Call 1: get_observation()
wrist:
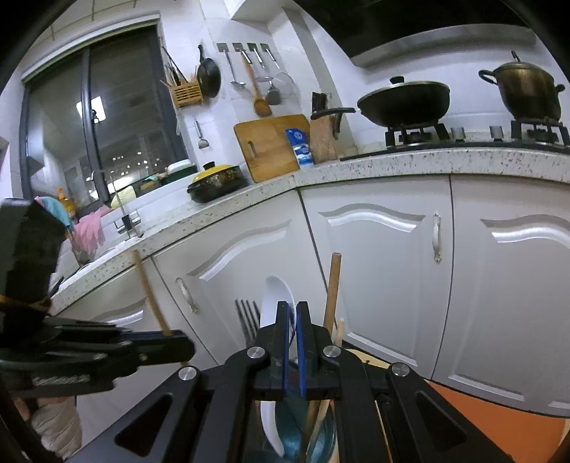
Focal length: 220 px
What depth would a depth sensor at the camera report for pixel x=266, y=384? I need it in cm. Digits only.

6.7

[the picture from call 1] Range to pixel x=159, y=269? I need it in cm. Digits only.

46.7

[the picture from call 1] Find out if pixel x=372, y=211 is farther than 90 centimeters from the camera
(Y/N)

N

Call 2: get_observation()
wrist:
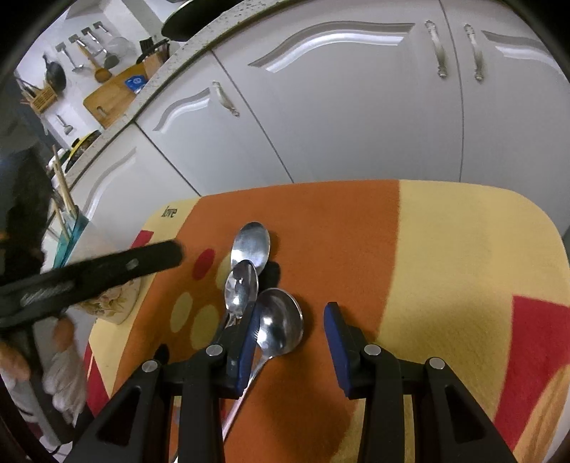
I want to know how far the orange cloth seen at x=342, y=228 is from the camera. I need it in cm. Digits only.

15.9

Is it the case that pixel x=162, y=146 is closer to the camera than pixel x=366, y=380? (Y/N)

N

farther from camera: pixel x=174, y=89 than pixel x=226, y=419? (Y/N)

Y

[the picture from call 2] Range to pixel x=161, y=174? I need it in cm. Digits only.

69.4

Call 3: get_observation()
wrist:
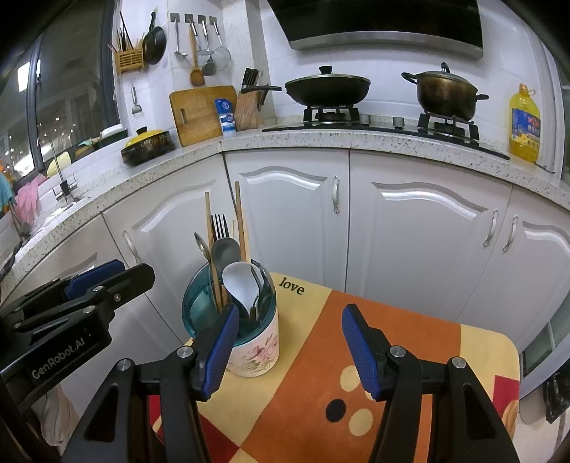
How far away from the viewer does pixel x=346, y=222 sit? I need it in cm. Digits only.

63.0

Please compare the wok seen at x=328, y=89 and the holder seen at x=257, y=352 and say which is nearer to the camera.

holder

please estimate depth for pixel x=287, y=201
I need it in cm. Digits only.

70.3

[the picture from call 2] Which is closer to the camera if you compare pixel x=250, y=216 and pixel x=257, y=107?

pixel x=250, y=216

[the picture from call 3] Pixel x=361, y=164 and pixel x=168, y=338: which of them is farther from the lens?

pixel x=168, y=338

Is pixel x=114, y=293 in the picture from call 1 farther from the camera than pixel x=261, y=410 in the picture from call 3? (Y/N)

Y

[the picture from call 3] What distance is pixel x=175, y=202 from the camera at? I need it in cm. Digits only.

61.0

